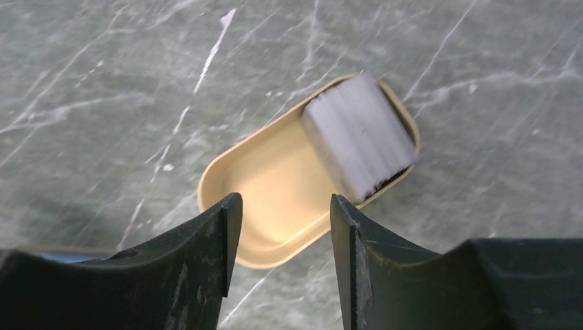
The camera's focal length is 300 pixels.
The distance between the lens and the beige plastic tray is 11.2 in.
